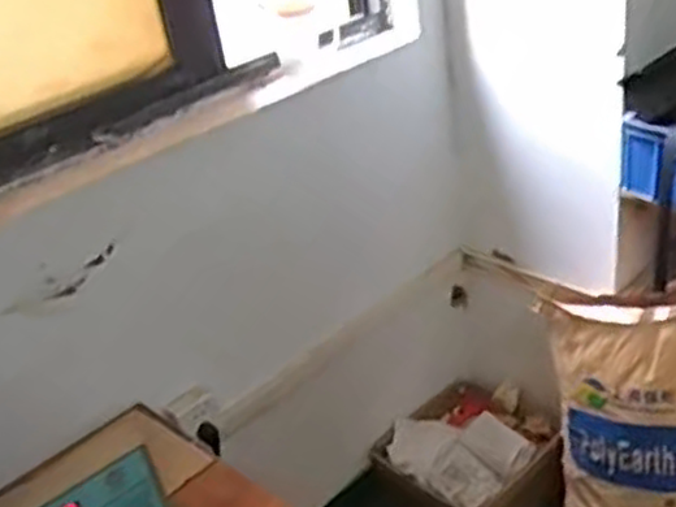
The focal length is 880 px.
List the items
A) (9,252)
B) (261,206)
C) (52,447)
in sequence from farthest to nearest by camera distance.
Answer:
(261,206) > (52,447) > (9,252)

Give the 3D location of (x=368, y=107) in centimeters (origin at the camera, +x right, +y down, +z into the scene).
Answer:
(6.0, -27.5, 170.8)

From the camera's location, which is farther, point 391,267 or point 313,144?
point 391,267

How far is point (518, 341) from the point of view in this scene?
2.079 meters

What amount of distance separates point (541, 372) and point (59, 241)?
1.123 meters

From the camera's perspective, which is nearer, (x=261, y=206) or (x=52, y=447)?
(x=52, y=447)

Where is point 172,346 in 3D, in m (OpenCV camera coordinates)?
(-0.273, 0.156, 1.478)

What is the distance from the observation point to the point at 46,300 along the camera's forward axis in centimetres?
127.3

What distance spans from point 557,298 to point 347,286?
0.462 m

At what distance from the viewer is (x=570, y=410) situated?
1.586 metres

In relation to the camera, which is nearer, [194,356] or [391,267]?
[194,356]

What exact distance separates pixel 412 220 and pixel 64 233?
2.630 feet

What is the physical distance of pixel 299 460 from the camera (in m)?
1.773

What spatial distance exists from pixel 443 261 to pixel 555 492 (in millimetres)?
552

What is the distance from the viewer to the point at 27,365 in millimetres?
1289

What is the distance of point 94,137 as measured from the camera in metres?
1.363

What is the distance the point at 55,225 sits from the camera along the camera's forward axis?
1.280 metres

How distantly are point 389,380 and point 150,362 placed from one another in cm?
62.0

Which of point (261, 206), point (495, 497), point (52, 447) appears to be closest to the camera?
point (52, 447)

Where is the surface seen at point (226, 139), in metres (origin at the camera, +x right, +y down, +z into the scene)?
(-0.185, -0.189, 1.529)

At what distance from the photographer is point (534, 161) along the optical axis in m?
1.898

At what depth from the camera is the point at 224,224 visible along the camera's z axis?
1.540 metres

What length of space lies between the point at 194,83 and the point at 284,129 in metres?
0.209
